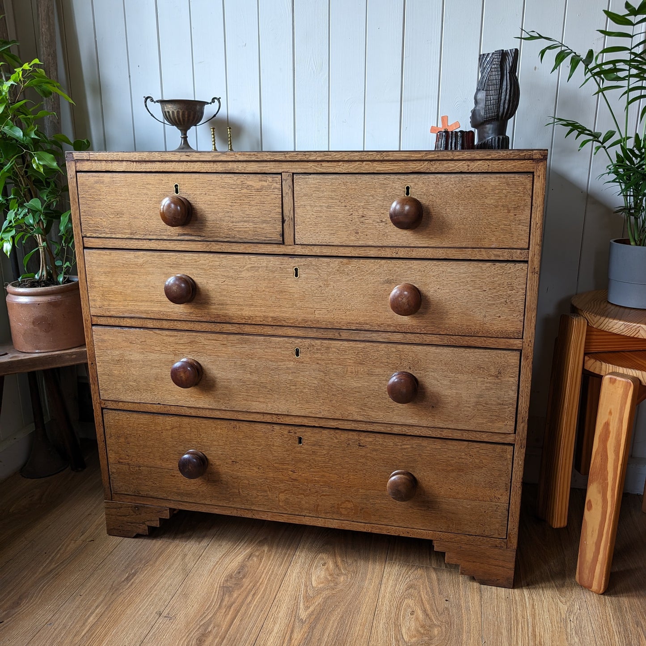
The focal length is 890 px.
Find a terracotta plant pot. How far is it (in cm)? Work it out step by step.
Location: (45, 316)
Edge pixels: (8, 312), (82, 320)
Apparent span = sqrt((82 - 8)^2 + (320 - 312)^2) = 74 px
Real span: about 17.0 cm
Distance = focal length * real span / apparent span = 890 * 17.0 / 74 = 204.5 cm
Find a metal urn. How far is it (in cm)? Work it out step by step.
Location: (182, 115)
Edge pixels: (143, 106), (212, 118)
Apparent span = sqrt((212 - 143)^2 + (118 - 106)^2) = 70 px
Real span: about 16.1 cm
Distance = focal length * real span / apparent span = 890 * 16.1 / 70 = 204.7 cm
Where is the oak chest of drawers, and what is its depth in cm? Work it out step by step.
Location: (314, 337)
Edge pixels: (81, 283), (527, 386)
Apparent span = sqrt((527 - 81)^2 + (386 - 283)^2) = 458 px
Real span: about 93.3 cm
Distance = focal length * real span / apparent span = 890 * 93.3 / 458 = 181.3 cm
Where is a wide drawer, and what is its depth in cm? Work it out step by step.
Location: (311, 291)
Edge pixels: (88, 282), (524, 298)
Apparent span = sqrt((524 - 88)^2 + (298 - 282)^2) = 436 px
Real span: about 87.5 cm
Distance = focal length * real span / apparent span = 890 * 87.5 / 436 = 178.6 cm
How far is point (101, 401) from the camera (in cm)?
194.4
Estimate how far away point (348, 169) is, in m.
1.706
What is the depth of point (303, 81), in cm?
212.7
